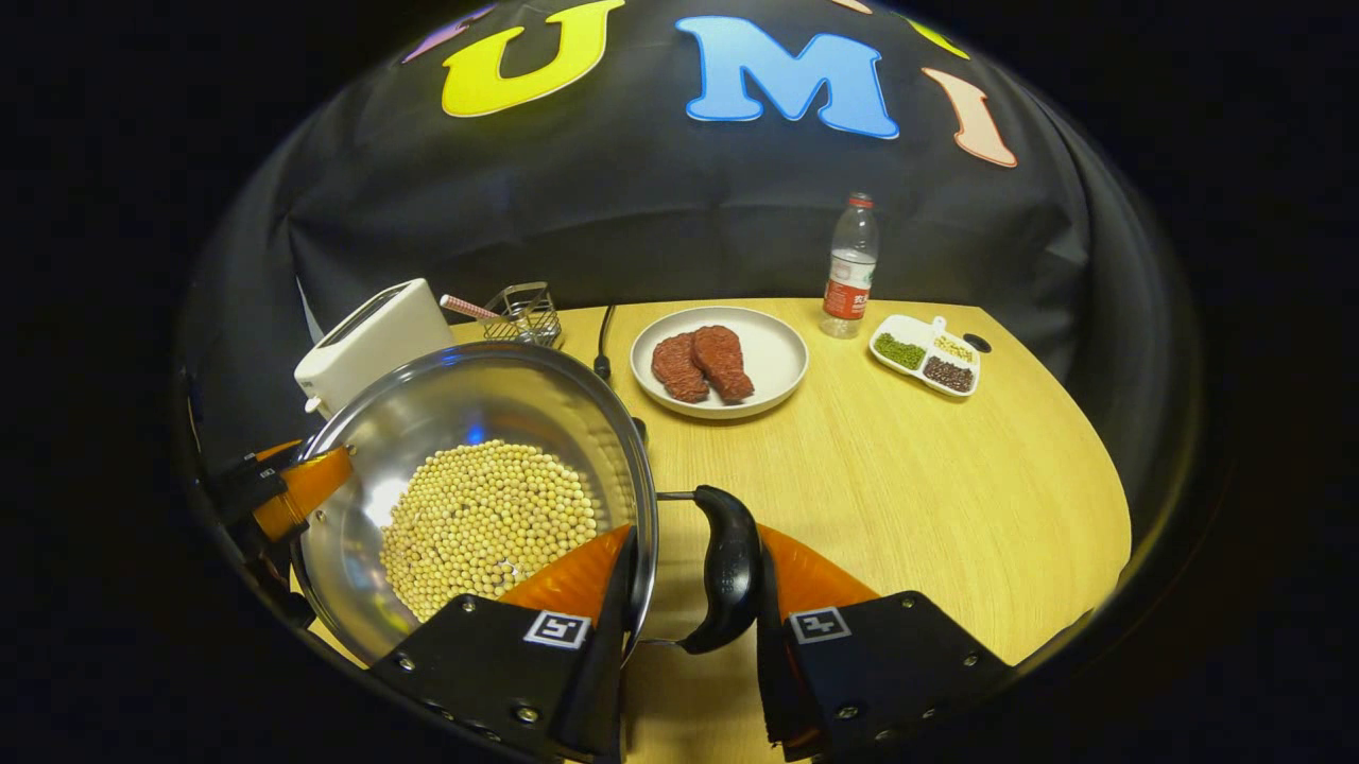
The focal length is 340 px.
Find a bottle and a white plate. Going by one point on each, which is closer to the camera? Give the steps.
Bottle: pixel (856, 229), depth ≈ 33.8 cm
White plate: pixel (771, 343), depth ≈ 42.6 cm
Compare the depths: 33.8 < 42.6
Answer: bottle
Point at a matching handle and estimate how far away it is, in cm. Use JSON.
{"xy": [734, 560], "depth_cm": 9.9}
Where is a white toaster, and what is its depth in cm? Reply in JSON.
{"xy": [394, 330], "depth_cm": 27.8}
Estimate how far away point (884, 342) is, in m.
0.407
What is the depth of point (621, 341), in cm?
47.2
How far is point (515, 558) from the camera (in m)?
0.159
